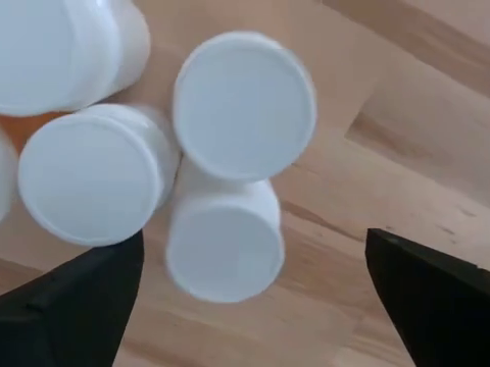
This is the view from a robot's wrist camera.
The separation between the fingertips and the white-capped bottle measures 0.019 metres.
